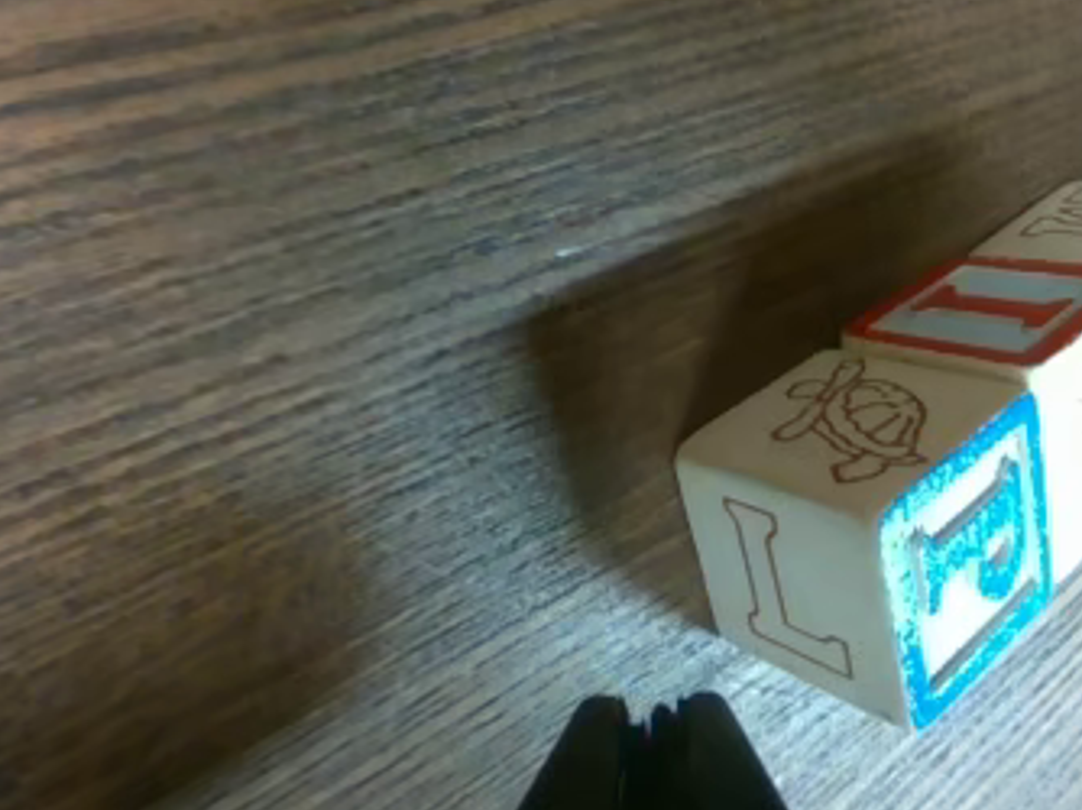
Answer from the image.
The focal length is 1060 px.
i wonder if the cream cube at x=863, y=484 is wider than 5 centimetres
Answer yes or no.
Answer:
no
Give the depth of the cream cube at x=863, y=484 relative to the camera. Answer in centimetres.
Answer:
10.6 centimetres
